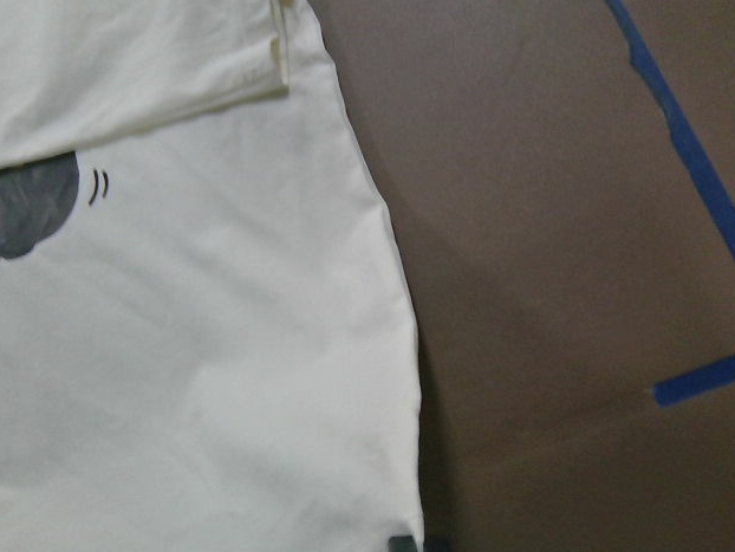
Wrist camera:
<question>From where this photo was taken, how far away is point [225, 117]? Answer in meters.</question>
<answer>About 0.306 m</answer>
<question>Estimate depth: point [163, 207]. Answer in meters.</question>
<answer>About 0.306 m</answer>
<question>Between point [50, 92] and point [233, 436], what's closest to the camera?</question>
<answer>Point [233, 436]</answer>
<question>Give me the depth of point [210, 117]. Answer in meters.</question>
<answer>About 0.308 m</answer>
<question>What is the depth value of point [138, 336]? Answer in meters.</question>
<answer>About 0.296 m</answer>
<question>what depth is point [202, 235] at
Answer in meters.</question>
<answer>About 0.296 m</answer>
